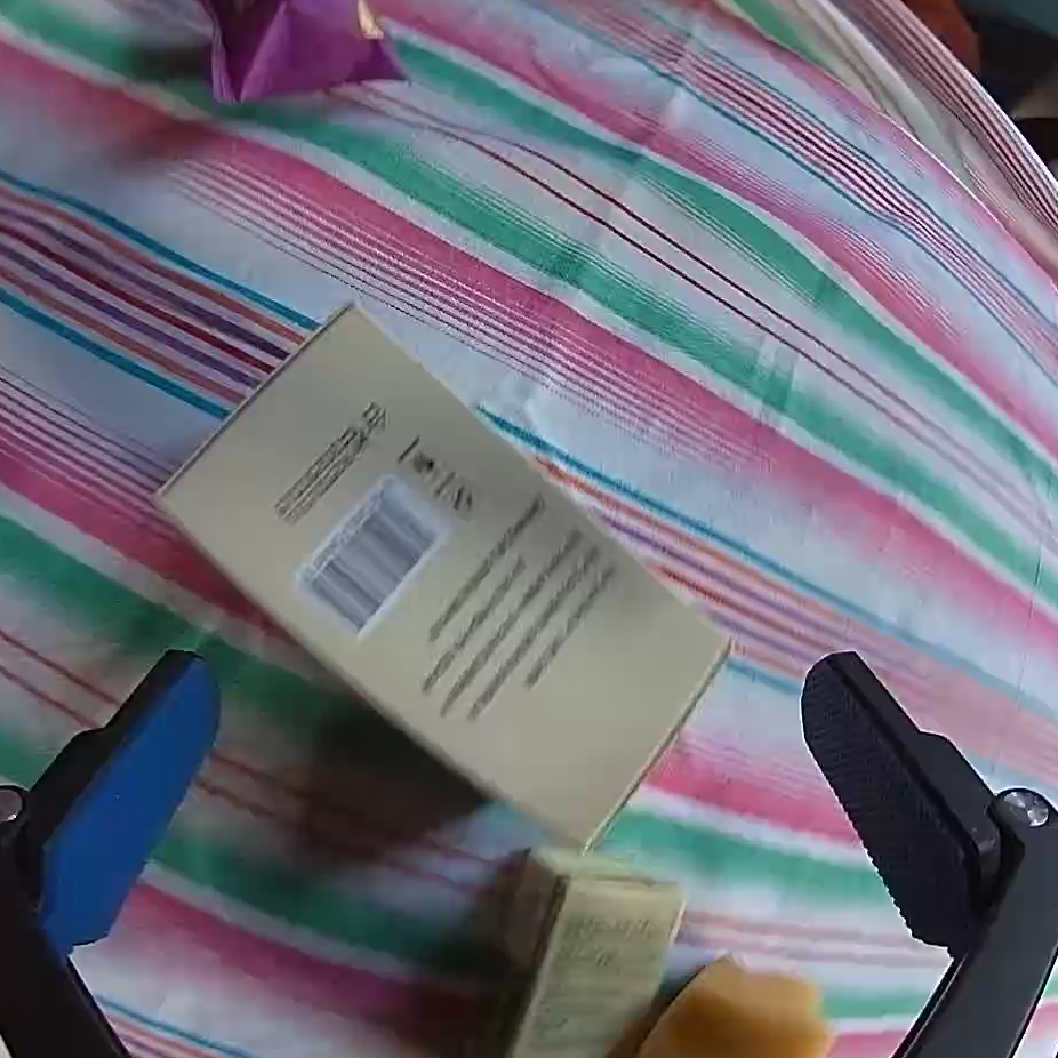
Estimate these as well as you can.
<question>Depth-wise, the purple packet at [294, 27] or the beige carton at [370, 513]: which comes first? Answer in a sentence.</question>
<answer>Comparing how far the purple packet at [294, 27] and the beige carton at [370, 513] are from the camera, the nearer is the beige carton.</answer>
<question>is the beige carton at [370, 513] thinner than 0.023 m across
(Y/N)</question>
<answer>N</answer>
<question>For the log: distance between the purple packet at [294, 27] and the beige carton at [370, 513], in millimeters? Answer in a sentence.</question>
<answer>The segment joining the purple packet at [294, 27] and the beige carton at [370, 513] has a length of 131 mm.</answer>
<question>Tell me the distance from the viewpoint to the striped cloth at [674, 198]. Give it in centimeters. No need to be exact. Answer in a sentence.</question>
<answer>The striped cloth at [674, 198] lies at roughly 21 cm from the camera.</answer>
